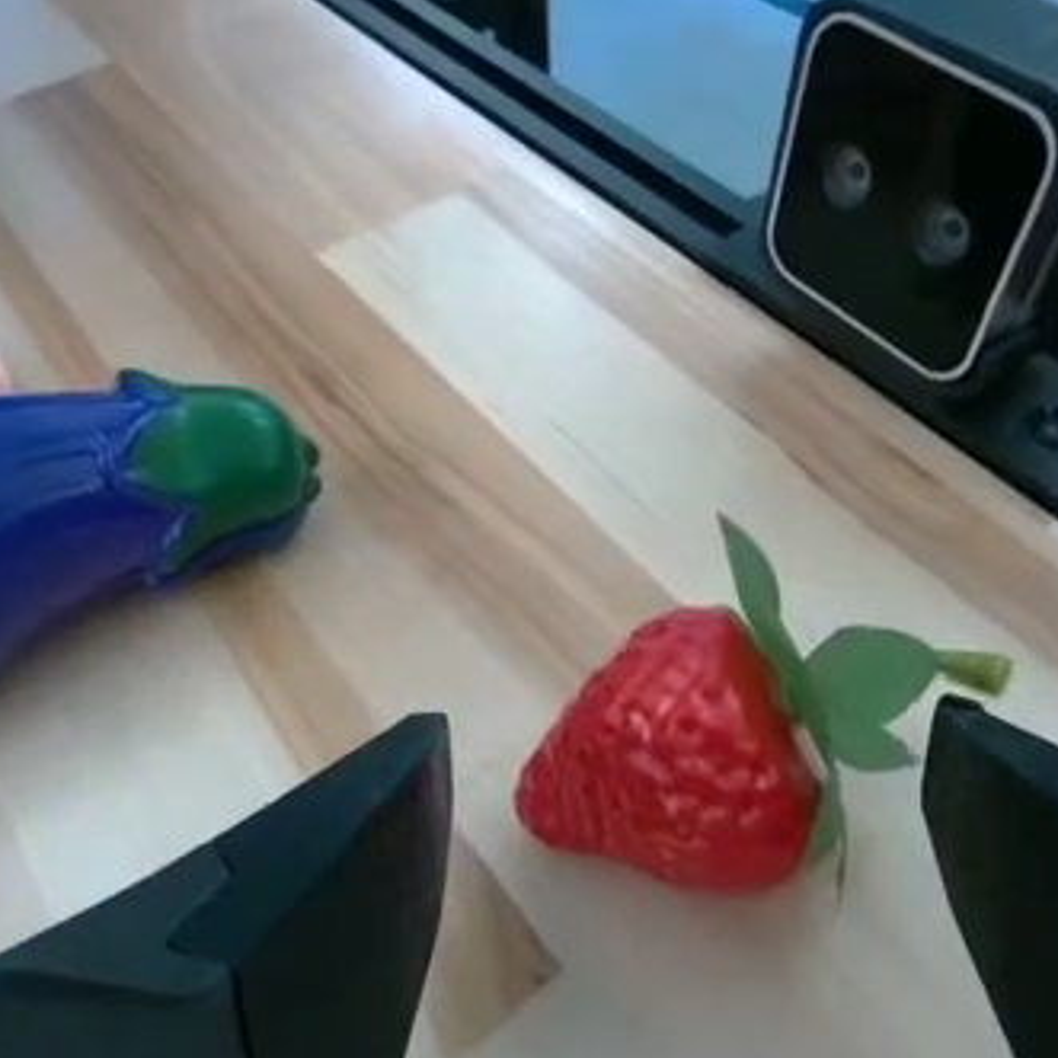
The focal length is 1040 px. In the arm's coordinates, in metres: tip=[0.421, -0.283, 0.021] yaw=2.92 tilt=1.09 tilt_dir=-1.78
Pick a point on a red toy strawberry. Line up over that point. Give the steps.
Red toy strawberry: at (672, 787)
Spot straight below the gripper: (679, 782)
Error right in the image: about -0.001 m
Error up in the image: about 0.001 m
Image right, in the arm's axes = (cos(yaw), sin(yaw)) = (cos(2.92), sin(2.92)) = (-0.976, 0.220)
Image up, in the arm's axes = (-sin(yaw), cos(yaw)) = (-0.220, -0.976)
Move = error right * image right + error up * image up = -0.001 * (-0.976, 0.220) + 0.001 * (-0.220, -0.976) = (0.001, -0.001) m
New position = tip + move = (0.421, -0.283) + (0.001, -0.001) = (0.422, -0.284) m
Distance to move = sqrt(0.001^2 + (-0.001)^2) = 0.001 m
Lined up to begin with (within 0.02 m)? 0.001 < 0.02, so yes
